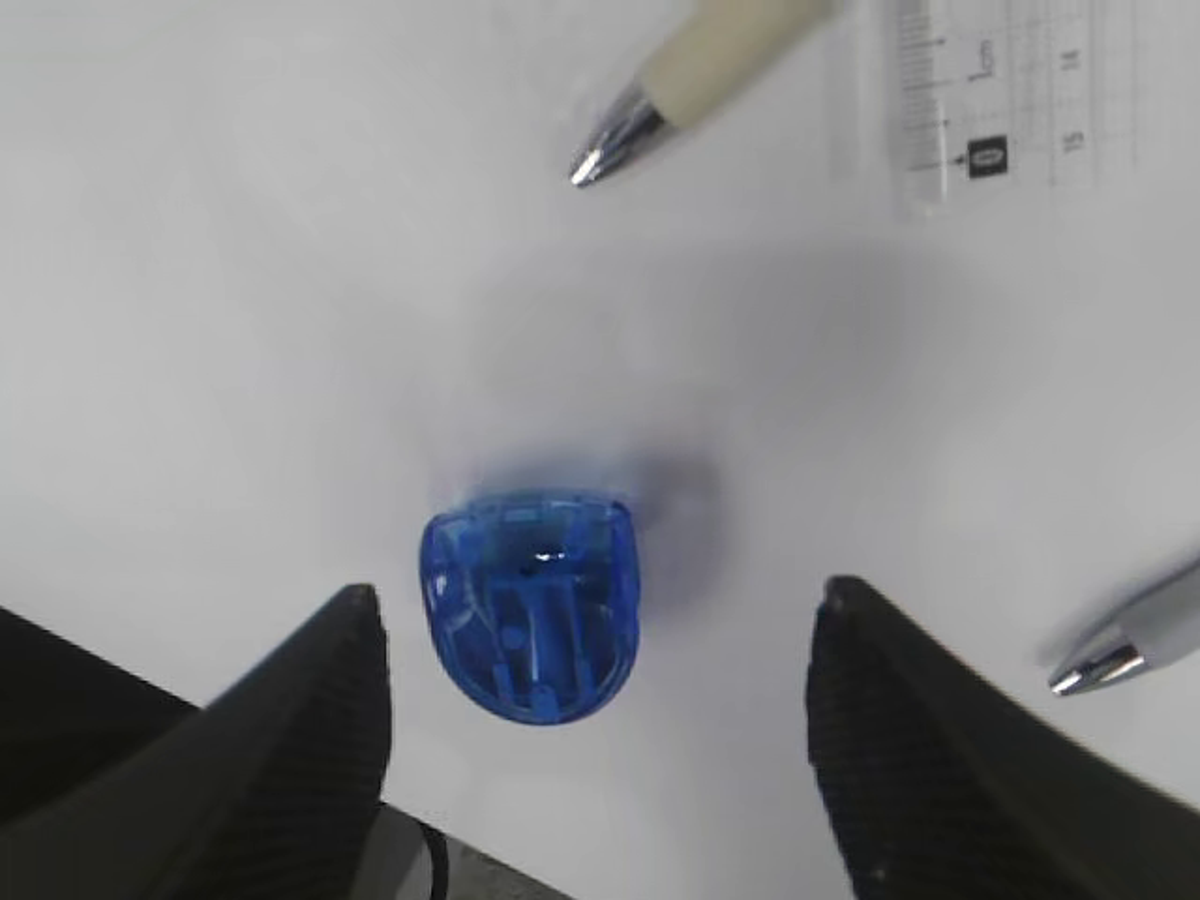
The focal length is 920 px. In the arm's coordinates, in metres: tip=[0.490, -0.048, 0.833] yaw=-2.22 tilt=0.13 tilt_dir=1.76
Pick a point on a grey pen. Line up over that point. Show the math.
Grey pen: pixel (1152, 632)
Going straight down, the gripper lands at: (613, 427)
Gap right in the image ≈ 0.095 m
Gap up in the image ≈ -0.031 m
Image right, in the arm's axes = (cos(yaw), sin(yaw)) = (cos(-2.22), sin(-2.22)) = (-0.605, -0.797)
Image up, in the arm's axes = (-sin(yaw), cos(yaw)) = (0.797, -0.605)
Move = gap right * image right + gap up * image up = 0.095 * (-0.605, -0.797) + (-0.031) * (0.797, -0.605) = (-0.082, -0.057) m
New position = tip + move = (0.490, -0.048) + (-0.082, -0.057) = (0.408, -0.105) m
Length of the move = sqrt((-0.082)^2 + (-0.057)^2) = 0.100 m
Lined up before moving (within 0.02 m)? 0.100 >= 0.02, so no
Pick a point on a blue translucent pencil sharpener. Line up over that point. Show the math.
Blue translucent pencil sharpener: pixel (531, 589)
Going straight down, the gripper lands at: (613, 427)
Gap right in the image ≈ -0.012 m
Gap up in the image ≈ -0.023 m
Image right, in the arm's axes = (cos(yaw), sin(yaw)) = (cos(-2.22), sin(-2.22)) = (-0.605, -0.797)
Image up, in the arm's axes = (-sin(yaw), cos(yaw)) = (0.797, -0.605)
Move = gap right * image right + gap up * image up = -0.012 * (-0.605, -0.797) + (-0.023) * (0.797, -0.605) = (-0.011, 0.023) m
New position = tip + move = (0.490, -0.048) + (-0.011, 0.023) = (0.479, -0.025) m
Length of the move = sqrt((-0.011)^2 + 0.023^2) = 0.025 m
Lined up before moving (within 0.02 m)? 0.025 >= 0.02, so no
